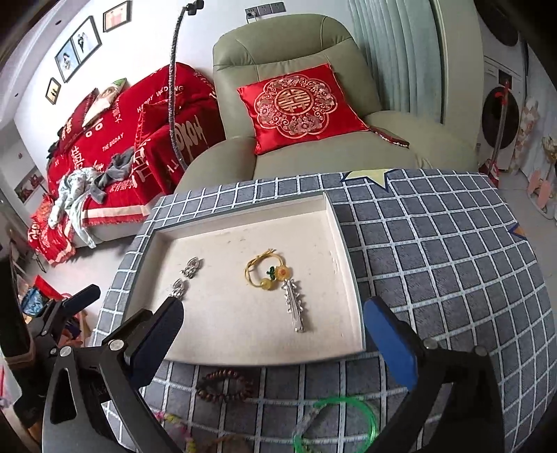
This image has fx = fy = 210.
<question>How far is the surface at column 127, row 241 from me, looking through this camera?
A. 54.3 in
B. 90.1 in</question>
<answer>A</answer>
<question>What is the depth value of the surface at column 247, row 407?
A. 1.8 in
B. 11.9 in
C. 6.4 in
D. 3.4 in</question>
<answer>C</answer>
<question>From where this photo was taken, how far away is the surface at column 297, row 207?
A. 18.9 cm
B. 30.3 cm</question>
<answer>B</answer>
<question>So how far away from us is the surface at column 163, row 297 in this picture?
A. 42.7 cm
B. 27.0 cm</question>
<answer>B</answer>
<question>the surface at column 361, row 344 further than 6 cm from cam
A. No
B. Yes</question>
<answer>B</answer>
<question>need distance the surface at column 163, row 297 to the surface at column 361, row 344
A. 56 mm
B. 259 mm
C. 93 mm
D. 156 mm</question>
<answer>B</answer>
